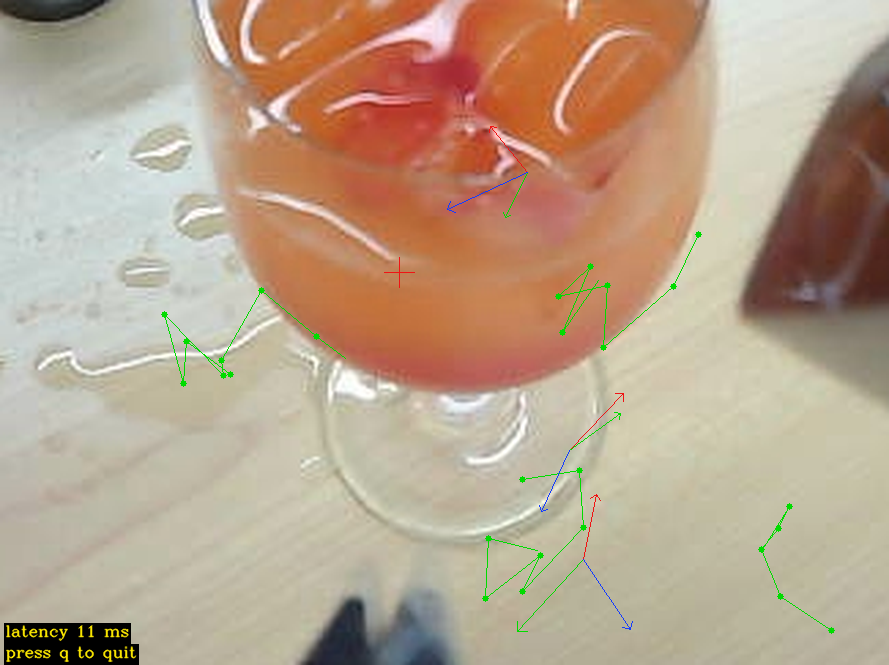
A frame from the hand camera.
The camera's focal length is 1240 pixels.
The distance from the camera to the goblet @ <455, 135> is 16.7 cm.
